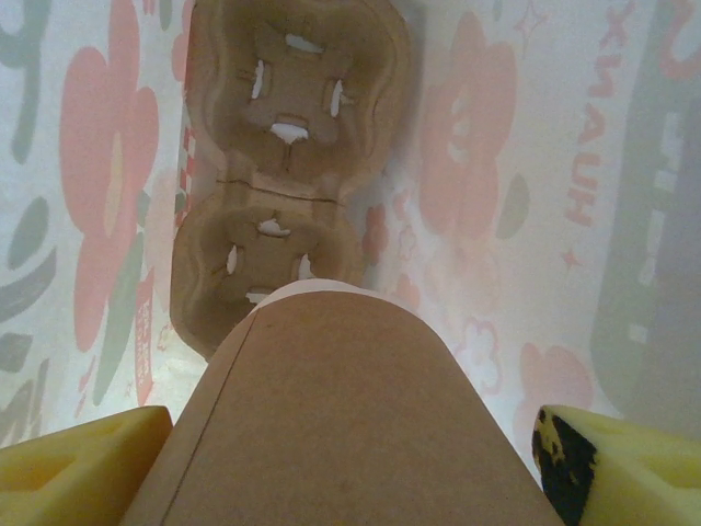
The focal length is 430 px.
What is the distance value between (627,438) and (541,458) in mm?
22

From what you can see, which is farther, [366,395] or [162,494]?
[366,395]

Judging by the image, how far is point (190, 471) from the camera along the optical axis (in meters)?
0.062

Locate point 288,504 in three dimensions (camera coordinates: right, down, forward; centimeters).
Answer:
(-0.8, 3.3, 5.8)

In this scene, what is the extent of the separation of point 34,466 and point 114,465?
1.3 centimetres

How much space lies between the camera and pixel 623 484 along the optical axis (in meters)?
0.064

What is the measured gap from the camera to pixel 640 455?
0.221 feet

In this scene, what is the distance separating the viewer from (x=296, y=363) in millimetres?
68

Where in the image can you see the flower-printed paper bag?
(526, 164)

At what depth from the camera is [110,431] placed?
7.7 centimetres

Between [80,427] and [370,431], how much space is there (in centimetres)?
5.4

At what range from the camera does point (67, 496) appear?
6.1cm

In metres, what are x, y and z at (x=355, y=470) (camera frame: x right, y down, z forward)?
(0.001, 0.031, 0.065)

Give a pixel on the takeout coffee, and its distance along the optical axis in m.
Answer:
(329, 407), 0.075 m

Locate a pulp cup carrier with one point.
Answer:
(290, 121)

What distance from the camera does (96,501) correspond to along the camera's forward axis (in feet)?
0.221

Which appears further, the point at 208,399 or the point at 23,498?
the point at 208,399

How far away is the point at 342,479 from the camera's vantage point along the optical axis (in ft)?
0.207
